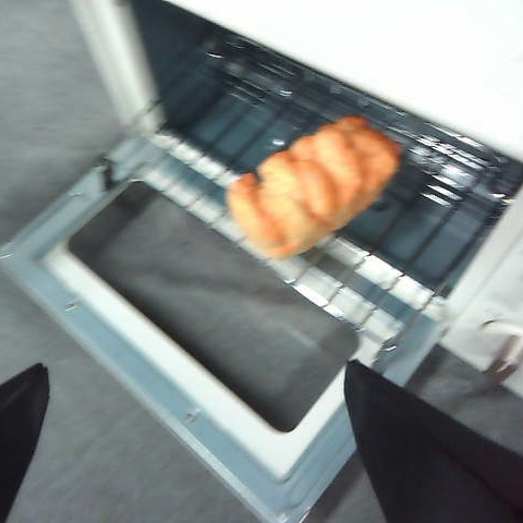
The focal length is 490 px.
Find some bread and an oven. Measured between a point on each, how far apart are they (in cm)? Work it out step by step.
Bread: pixel (316, 184), depth ≈ 28.6 cm
Oven: pixel (232, 340), depth ≈ 37.3 cm
Offset across the image ≈ 11.3 cm
Depth offset = 37.3 - 28.6 = 8.7 cm
Distance = sqrt(offset across the image^2 + depth offset^2) = sqrt(11.3^2 + 8.7^2) = 14.3 cm
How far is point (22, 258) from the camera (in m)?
0.398
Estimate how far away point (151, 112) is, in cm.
39.8
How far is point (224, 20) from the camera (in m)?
0.237
